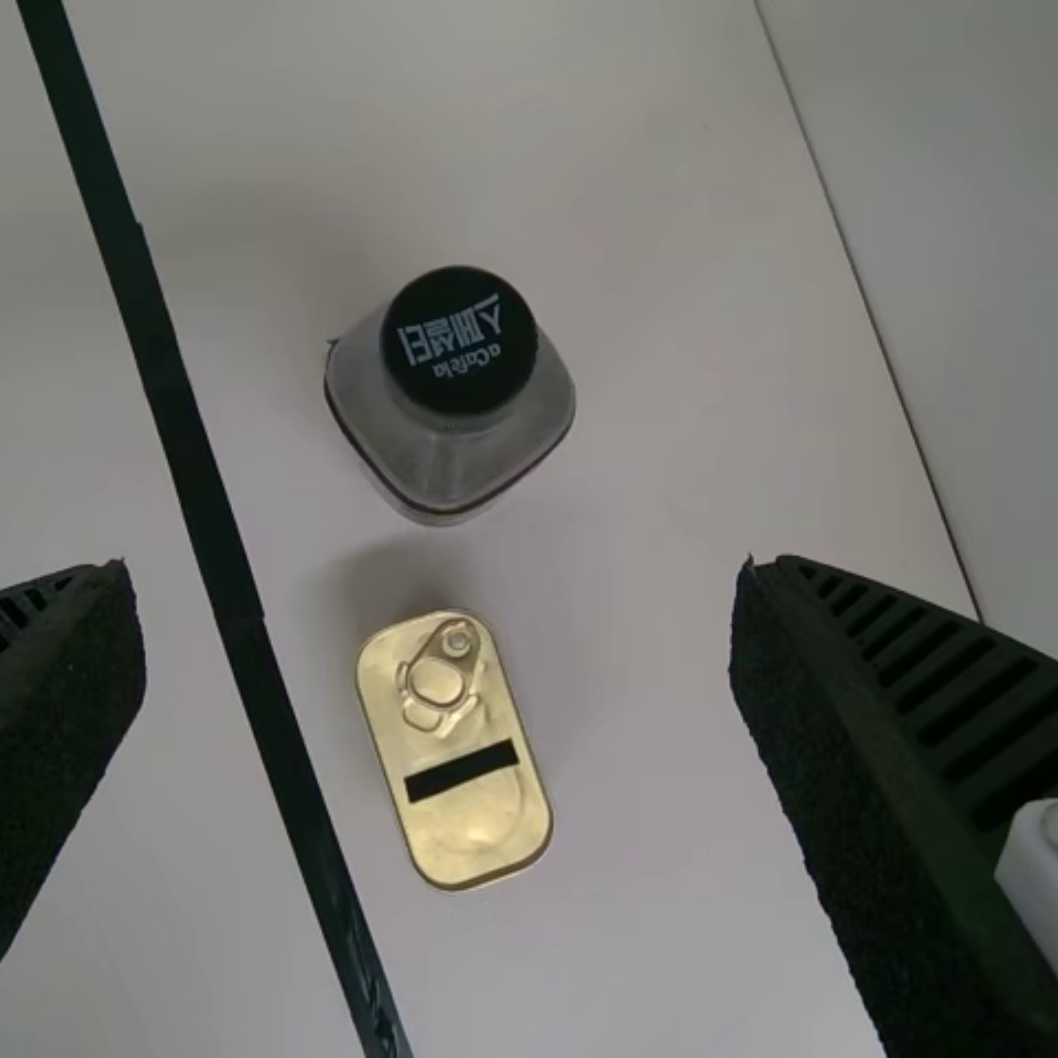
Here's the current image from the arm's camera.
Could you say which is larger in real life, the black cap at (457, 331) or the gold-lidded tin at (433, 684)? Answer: the gold-lidded tin
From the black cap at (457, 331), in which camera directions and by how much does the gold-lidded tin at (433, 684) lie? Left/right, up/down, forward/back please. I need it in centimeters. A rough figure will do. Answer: 1 centimetre left, 11 centimetres down, 11 centimetres forward
